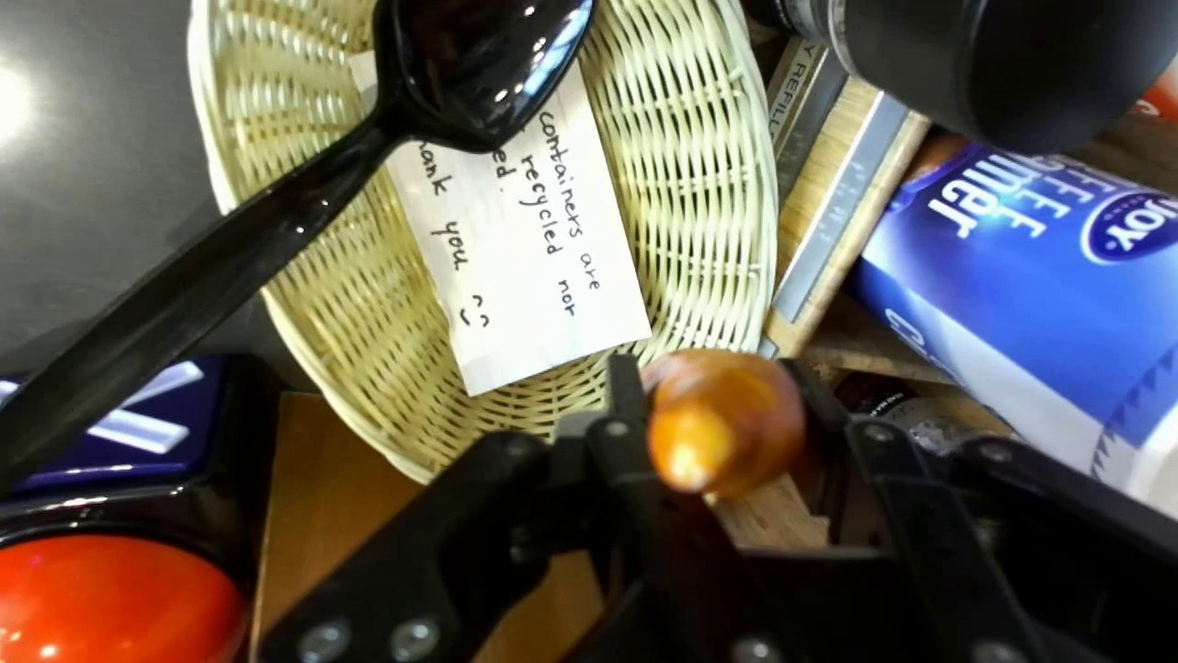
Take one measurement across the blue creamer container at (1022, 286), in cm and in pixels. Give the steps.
True size ≈ 7.4 cm
Edge pixels: (1003, 418), (1121, 179)
Size in pixels = √((1121 - 1003)² + (418 - 179)²) = 267 px
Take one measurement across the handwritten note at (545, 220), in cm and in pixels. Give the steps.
True size ≈ 8.0 cm
Edge pixels: (424, 261), (615, 197)
Size in pixels = √((615 - 424)² + (261 - 197)²) = 201 px
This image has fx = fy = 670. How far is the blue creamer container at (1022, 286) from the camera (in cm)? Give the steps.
Distance = focal length · true size / size in pixels = 670 · 7.4 / 267 = 18.6 cm
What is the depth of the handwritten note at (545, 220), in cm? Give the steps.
Distance = focal length · true size / size in pixels = 670 · 8.0 / 201 = 26.7 cm
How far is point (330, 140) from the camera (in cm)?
23.4
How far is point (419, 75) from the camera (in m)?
0.219
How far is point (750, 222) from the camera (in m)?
0.242
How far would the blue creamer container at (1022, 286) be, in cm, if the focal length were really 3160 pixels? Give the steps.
Distance = focal length · true size / size in pixels = 3160 · 7.4 / 267 = 87.6 cm
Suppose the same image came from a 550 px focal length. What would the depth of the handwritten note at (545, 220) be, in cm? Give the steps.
Distance = focal length · true size / size in pixels = 550 · 8.0 / 201 = 21.9 cm
